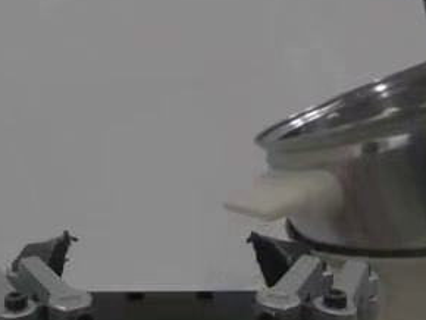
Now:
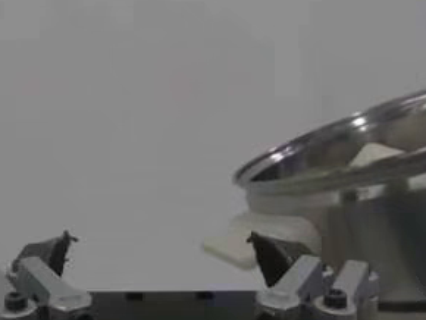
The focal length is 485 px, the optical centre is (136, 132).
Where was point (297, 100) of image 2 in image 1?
[314, 73]
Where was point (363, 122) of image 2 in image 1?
[385, 88]
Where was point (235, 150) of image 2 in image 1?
[252, 123]
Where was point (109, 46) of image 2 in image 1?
[127, 20]
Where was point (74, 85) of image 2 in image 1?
[92, 60]
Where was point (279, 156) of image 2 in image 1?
[300, 122]
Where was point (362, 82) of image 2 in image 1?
[379, 55]
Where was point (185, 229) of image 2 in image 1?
[203, 201]
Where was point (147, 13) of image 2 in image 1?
out of view
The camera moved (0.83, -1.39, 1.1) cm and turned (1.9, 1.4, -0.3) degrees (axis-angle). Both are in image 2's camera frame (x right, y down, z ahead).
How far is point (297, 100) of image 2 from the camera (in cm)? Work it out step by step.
In image 1: (314, 73)
Lens distortion: small
Without the rotation = (314, 73) rotated by (-1.9, -1.4, 0.3) degrees = (300, 91)
Shift in y = 91 - 100 = -9 px, too small to triangulate
Estimated depth ~ 67.8 cm
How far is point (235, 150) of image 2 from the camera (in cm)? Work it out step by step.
In image 1: (252, 123)
Lens distortion: small
Without the rotation = (252, 123) rotated by (-1.9, -1.4, 0.3) degrees = (240, 140)
Shift in y = 140 - 150 = -10 px
Pixels from centre = 140 - 132 = 8 px
Depth = (focal length * move down - pixels from centre * move ahead) / shift = (485 * (-1.39) - 8 * 1.1) / (-10) = (-674.15 - 8.8) / (-10) = -682.95 / (-10) = 68.3 cm
